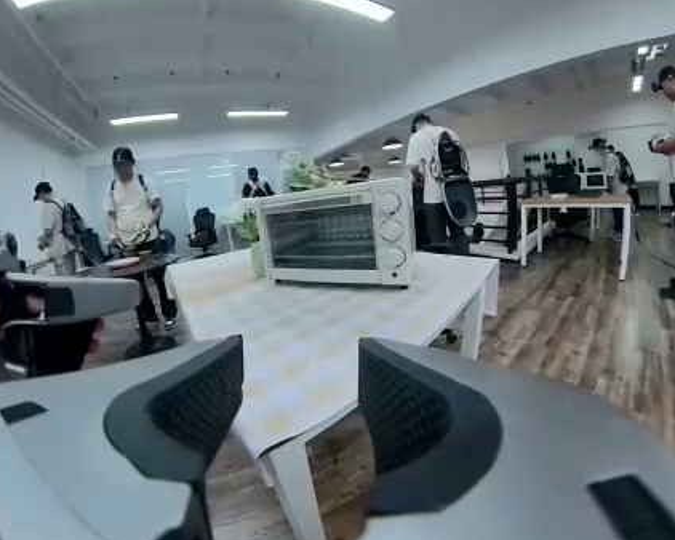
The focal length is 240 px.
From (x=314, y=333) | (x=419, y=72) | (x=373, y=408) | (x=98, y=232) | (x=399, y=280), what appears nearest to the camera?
(x=373, y=408)

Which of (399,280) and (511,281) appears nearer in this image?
(399,280)

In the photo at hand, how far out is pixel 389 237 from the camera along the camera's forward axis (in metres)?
0.594

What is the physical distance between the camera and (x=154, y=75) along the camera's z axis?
280.5cm

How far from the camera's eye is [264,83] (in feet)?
13.959

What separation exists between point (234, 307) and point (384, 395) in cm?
62.7

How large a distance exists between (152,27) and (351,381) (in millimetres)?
4662

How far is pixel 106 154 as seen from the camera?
3381 millimetres

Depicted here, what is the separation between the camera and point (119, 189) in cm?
160.0

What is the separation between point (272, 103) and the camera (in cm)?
499.8

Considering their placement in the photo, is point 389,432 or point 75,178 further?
point 75,178

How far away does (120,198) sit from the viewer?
1.632 m

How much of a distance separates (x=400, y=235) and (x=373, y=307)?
0.597 ft

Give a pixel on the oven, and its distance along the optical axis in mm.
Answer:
[336,234], 658 mm

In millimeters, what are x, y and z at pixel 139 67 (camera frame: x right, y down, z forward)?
(-3472, -3491, 2437)

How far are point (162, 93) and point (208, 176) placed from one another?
217.6cm

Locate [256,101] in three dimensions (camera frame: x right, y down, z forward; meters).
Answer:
(-1.916, -4.123, 4.768)

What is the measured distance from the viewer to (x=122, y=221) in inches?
67.14
